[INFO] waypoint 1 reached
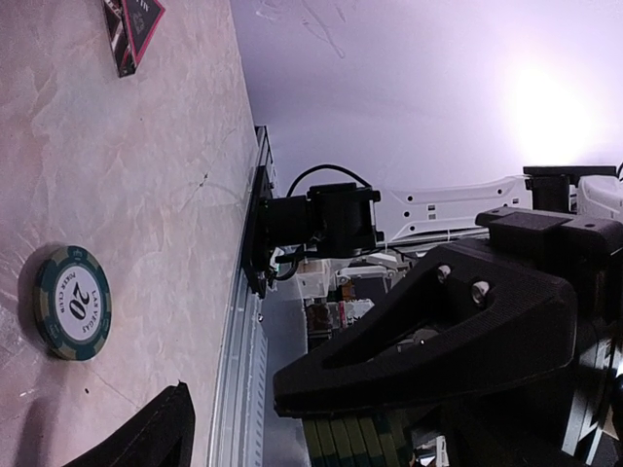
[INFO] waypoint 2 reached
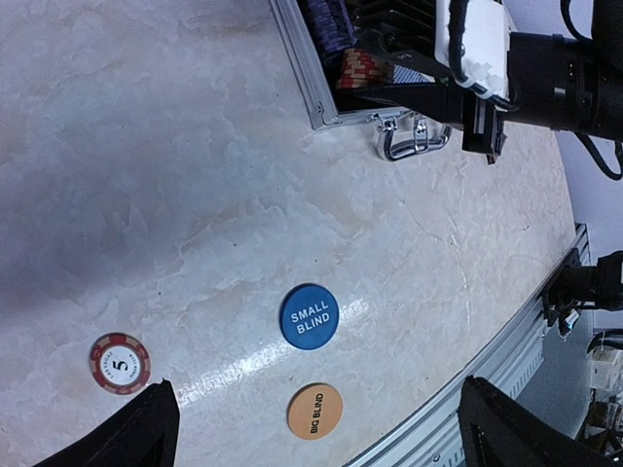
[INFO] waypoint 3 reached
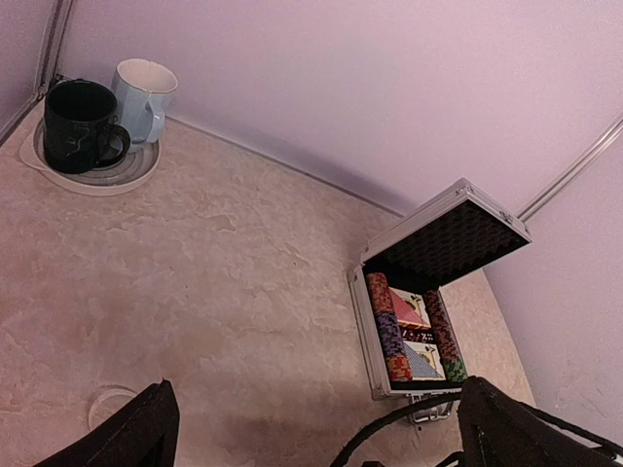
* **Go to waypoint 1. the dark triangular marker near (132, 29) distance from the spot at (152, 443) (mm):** 171
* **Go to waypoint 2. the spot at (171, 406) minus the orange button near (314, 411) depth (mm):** -153
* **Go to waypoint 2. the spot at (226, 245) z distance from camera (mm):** 223
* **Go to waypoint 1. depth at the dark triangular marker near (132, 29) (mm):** 131
